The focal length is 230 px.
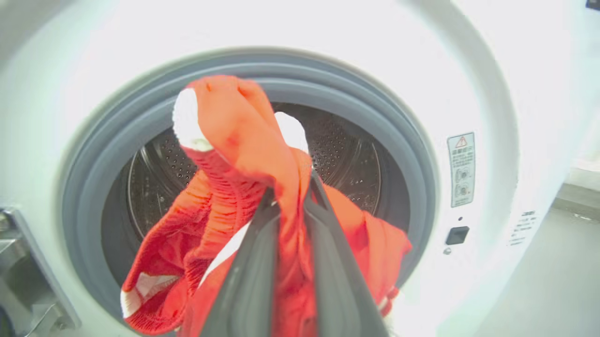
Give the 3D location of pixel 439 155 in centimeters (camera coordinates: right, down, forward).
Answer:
(12.9, -0.8, 20.9)

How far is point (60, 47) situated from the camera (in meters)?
0.13

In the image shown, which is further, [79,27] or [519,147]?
[519,147]

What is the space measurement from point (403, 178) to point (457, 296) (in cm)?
19.5

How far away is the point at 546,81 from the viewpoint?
17.4cm

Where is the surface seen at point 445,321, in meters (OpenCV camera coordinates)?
(0.193, 0.207, 0.293)

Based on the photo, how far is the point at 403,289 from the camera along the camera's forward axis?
286mm

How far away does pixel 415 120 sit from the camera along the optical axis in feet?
0.62

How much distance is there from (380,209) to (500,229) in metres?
0.13

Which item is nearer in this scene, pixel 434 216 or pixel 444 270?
pixel 434 216

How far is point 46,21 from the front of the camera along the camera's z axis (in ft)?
0.40

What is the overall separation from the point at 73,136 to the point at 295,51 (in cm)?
16.3

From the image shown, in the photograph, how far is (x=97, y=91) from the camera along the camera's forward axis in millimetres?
145

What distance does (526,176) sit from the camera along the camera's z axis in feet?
0.69

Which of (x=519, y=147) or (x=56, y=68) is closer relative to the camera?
(x=56, y=68)

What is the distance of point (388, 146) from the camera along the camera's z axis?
0.639 ft

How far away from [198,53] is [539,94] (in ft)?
0.86
